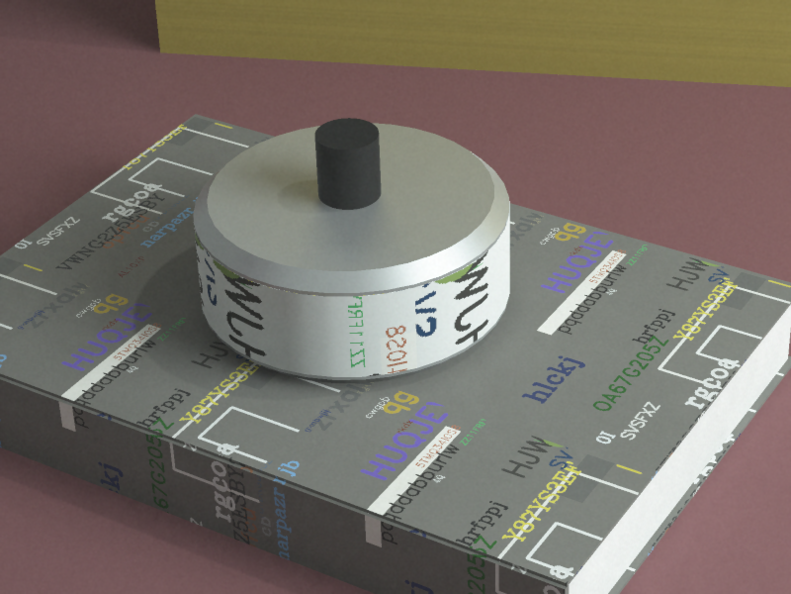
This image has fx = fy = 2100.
For this image, is the camera closer to the can @ 355,264 or not, when compared with the spot at 483,108?
(A) Yes
(B) No
(A) Yes
Depth estimate for the cap @ 348,163, please.
(A) 28.9cm
(B) 103.2cm
(C) 54.6cm
(C) 54.6cm
Give the depth of the spot at 413,412 relative to the camera.
(A) 100.6cm
(B) 15.4cm
(C) 28.8cm
(D) 53.8cm
(D) 53.8cm
How big is the depth gap between the spot at 746,3 and the spot at 157,279?
(A) 7.5cm
(B) 19.9cm
(C) 4.6cm
(D) 12.2cm
(D) 12.2cm
